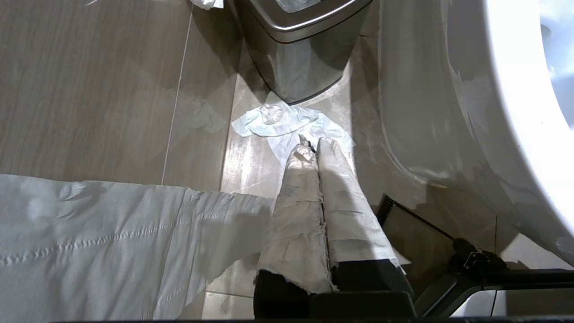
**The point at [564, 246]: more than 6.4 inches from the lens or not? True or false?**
true

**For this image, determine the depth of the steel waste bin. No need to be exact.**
Roughly 18 inches from the viewpoint.

